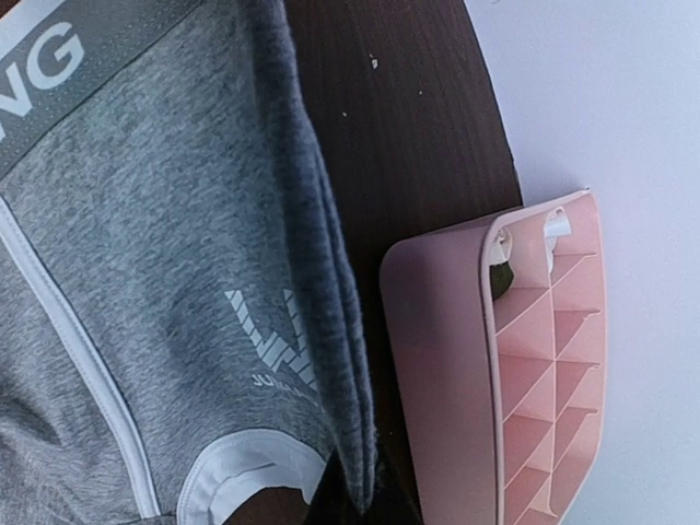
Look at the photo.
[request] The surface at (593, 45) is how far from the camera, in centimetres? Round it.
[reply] Roughly 26 cm from the viewpoint.
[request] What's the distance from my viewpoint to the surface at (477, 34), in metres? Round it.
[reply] 0.34 m.
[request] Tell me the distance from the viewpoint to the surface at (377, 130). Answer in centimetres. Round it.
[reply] Its depth is about 23 cm.
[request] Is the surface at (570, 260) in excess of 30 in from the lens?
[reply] no
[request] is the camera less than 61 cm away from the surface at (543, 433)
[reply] yes
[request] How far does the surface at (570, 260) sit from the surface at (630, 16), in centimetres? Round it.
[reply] About 25 cm, straight-line.
